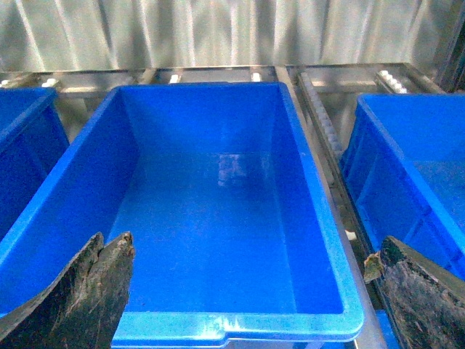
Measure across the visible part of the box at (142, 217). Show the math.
Actual span ~ 35.7 cm
Edges: (16, 221), (331, 212)
Apparent span = sqrt((331 - 16)**2 + (221 - 212)**2) = 315 px
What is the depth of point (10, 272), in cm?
28.5
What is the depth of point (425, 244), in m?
0.355
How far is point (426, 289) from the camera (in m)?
0.078
